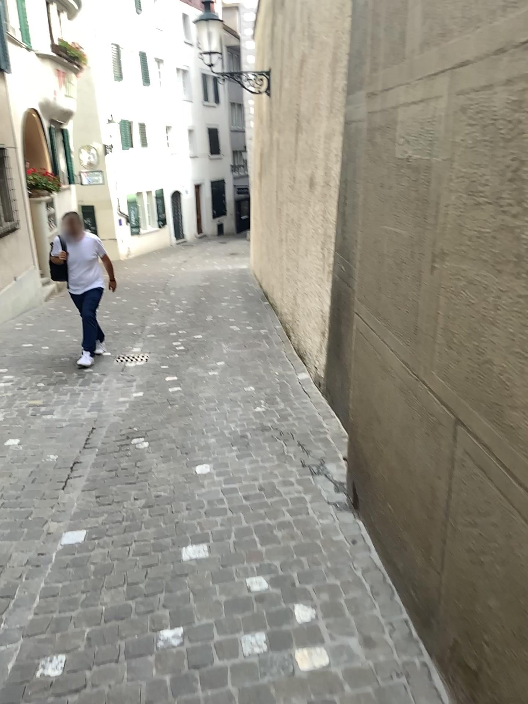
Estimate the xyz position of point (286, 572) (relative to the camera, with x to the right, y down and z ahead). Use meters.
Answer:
(0.09, 0.92, 2.36)

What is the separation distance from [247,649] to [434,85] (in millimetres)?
1859

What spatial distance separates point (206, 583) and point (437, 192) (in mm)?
1696

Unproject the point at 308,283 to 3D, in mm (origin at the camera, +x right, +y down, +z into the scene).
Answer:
(377, -509, 4875)

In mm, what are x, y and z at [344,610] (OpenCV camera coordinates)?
(293, 963, 2113)

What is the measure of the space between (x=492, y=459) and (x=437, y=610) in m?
0.65

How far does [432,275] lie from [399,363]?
1.43 ft

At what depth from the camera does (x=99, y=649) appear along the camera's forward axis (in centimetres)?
202

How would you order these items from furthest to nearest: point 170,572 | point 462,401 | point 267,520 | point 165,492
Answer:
point 165,492 → point 267,520 → point 170,572 → point 462,401

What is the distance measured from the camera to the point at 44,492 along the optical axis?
3242mm

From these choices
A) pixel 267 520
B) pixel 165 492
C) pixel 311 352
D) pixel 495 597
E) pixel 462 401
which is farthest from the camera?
pixel 311 352

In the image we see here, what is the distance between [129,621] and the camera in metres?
2.14

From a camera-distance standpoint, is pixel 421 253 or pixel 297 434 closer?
pixel 421 253

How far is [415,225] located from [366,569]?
1366mm

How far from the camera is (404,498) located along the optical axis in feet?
6.76

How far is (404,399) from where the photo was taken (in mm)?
2025

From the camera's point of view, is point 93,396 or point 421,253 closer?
point 421,253

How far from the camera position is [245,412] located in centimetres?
426

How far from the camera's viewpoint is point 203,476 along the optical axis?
10.8ft

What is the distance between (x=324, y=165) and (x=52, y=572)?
10.4ft

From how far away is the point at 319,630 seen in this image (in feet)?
6.66

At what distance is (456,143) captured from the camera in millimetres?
1518

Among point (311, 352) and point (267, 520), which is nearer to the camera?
point (267, 520)
